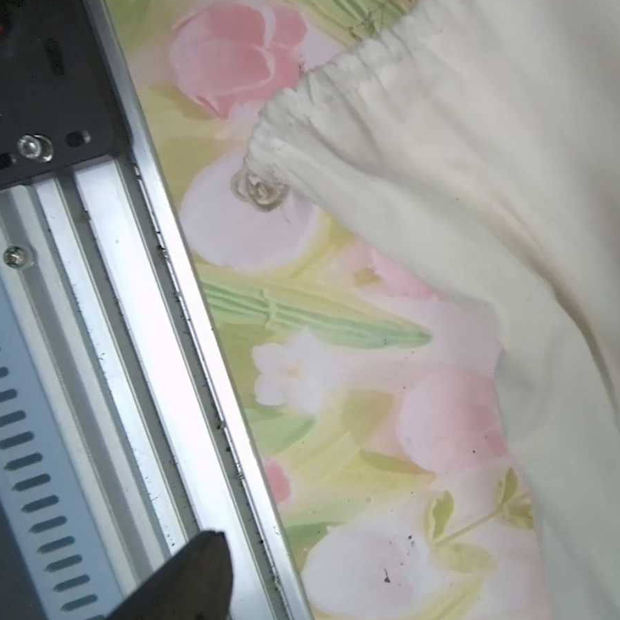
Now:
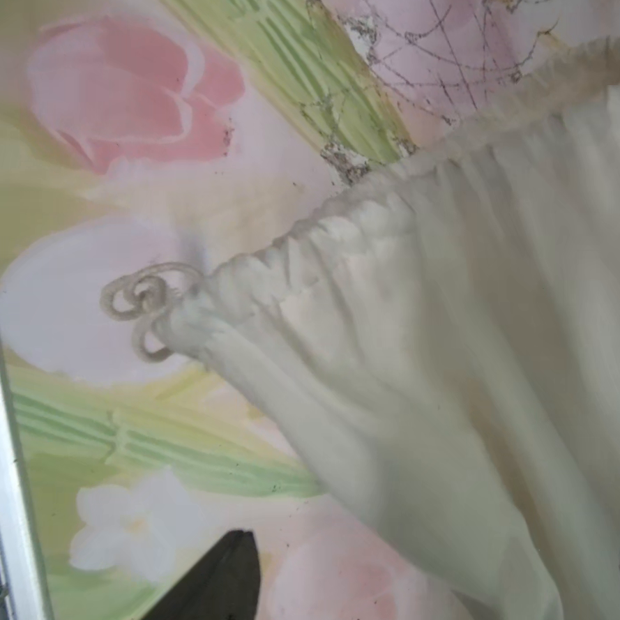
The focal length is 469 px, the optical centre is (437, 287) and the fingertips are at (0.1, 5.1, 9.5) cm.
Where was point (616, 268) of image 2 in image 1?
[573, 31]
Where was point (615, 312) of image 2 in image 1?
[582, 71]
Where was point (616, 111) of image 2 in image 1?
out of view
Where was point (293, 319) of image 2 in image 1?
[320, 126]
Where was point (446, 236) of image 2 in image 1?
[433, 54]
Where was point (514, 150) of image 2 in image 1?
out of view
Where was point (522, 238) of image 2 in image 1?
[489, 34]
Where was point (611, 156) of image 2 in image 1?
out of view
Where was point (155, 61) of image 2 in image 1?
[243, 27]
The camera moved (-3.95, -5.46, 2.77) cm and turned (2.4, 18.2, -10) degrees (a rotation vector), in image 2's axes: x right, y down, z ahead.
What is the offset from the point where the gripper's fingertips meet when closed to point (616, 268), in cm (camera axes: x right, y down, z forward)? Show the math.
Same point in image 1: (573, 31)
Lens distortion: small, but non-square pixels can throw off triangulation
Depth by eye ≈ 11.7 cm
Right of the camera = (x - centre x) × depth / focal length = (616 - 437) × 11.7 / 469 = 4.5 cm
Down from the camera = (y - centre y) × depth / focal length = (268 - 287) × 11.7 / 469 = -0.5 cm
Offset = (right, down, depth) - fingertips = (4.5, -0.5, 11.7) - (0.1, 5.1, 9.5) = (4.4, -5.6, 2.2) cm
Between the fingers? no
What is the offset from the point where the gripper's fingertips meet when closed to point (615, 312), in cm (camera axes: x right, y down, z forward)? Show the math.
Same point in image 1: (582, 71)
Lens distortion: small, but non-square pixels can throw off triangulation
Depth by eye ≈ 12.0 cm
Right of the camera = (x - centre x) × depth / focal length = (615 - 437) × 12.0 / 469 = 4.6 cm
Down from the camera = (y - centre y) × depth / focal length = (312 - 287) × 12.0 / 469 = 0.6 cm
Offset = (right, down, depth) - fingertips = (4.6, 0.6, 12.0) - (0.1, 5.1, 9.5) = (4.5, -4.5, 2.5) cm
Between the fingers? no
